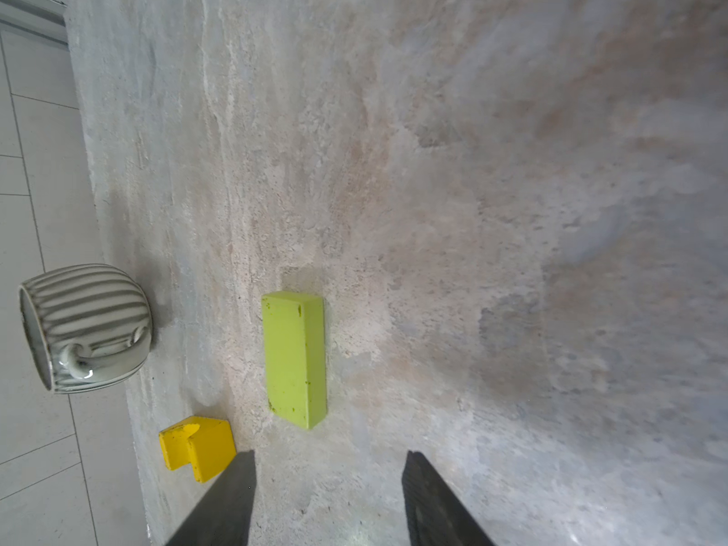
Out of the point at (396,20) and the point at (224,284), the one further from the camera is the point at (224,284).
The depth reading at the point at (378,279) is 13 cm.
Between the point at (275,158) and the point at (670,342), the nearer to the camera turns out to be the point at (670,342).
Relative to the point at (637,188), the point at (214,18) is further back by 8 cm.
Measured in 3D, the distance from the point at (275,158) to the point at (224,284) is 9 cm.
